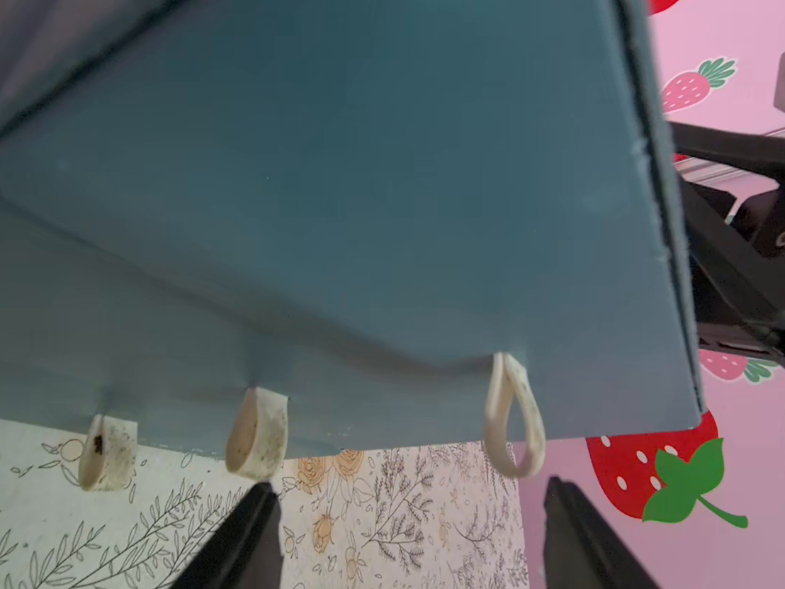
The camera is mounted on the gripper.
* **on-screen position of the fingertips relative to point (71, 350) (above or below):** Below.
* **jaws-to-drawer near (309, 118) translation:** Left 1.2 cm, up 7.5 cm, back 1.1 cm.
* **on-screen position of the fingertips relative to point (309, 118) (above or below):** Below.
